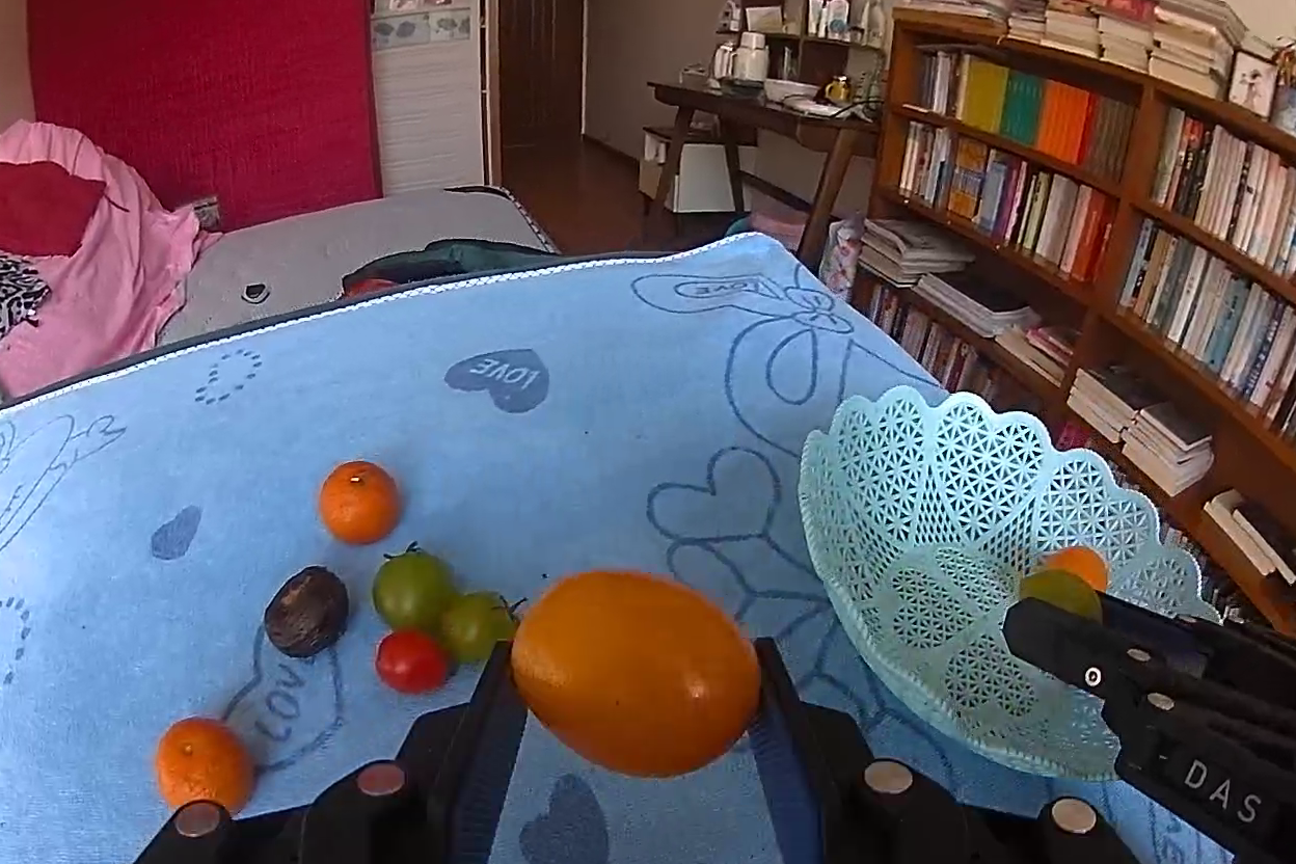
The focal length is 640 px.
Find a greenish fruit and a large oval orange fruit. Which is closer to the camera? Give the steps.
Greenish fruit: pixel (1062, 591), depth ≈ 16.3 cm
Large oval orange fruit: pixel (635, 671), depth ≈ 10.0 cm
Depths: 10.0 < 16.3
Closer to the camera: large oval orange fruit
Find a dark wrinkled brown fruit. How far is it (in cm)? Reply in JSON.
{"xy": [306, 611], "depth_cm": 23.0}
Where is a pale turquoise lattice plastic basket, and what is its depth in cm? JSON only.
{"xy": [933, 536], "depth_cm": 30.1}
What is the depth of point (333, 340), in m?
0.434
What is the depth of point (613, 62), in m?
3.955
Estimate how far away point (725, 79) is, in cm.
189.9
